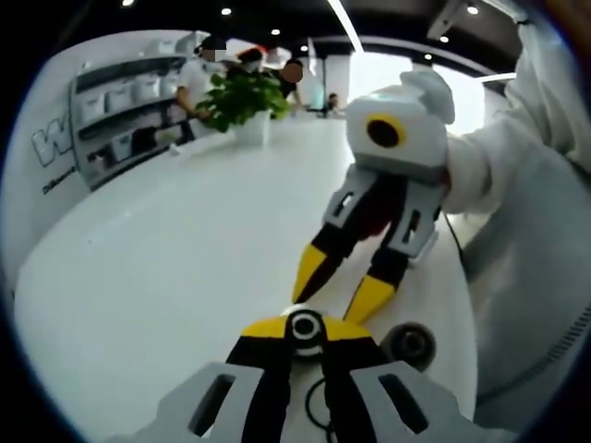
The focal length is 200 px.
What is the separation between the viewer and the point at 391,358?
95 mm

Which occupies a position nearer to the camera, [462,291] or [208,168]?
[462,291]

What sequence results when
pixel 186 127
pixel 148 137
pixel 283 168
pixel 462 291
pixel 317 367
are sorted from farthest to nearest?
1. pixel 186 127
2. pixel 148 137
3. pixel 283 168
4. pixel 462 291
5. pixel 317 367

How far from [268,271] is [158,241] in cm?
17.8

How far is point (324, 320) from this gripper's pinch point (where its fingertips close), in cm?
1.5

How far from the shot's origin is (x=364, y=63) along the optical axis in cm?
340.6

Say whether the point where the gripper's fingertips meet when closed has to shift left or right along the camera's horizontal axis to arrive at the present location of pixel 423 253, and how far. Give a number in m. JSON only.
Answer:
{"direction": "right", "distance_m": 0.076}

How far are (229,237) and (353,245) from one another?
5.98 inches

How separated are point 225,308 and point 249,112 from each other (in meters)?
0.641

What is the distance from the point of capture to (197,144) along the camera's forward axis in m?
0.873

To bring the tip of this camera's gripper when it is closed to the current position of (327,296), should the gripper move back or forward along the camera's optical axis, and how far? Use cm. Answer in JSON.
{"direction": "forward", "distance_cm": 4.6}

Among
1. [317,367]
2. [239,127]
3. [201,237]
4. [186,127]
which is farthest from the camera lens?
[186,127]

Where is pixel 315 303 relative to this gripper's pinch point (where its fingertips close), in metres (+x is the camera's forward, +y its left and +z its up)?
(0.040, -0.008, -0.007)

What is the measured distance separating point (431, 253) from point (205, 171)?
0.519 metres

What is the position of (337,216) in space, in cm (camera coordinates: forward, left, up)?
(15.4, -2.9, 0.7)

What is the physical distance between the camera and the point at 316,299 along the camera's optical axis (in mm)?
160

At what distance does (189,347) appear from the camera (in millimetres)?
116

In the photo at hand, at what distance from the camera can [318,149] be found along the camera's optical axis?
0.586 meters

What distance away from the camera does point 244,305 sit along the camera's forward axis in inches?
6.09

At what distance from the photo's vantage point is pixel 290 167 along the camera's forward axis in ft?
1.441

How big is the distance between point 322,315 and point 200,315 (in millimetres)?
105

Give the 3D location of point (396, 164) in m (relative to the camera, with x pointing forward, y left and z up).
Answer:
(0.124, -0.068, 0.043)

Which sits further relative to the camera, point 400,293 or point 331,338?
point 400,293

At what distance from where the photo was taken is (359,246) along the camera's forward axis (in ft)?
0.702

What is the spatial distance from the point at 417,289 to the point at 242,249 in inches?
7.52

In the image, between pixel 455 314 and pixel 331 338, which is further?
pixel 455 314

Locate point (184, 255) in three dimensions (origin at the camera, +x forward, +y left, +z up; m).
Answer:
(0.205, 0.142, -0.036)
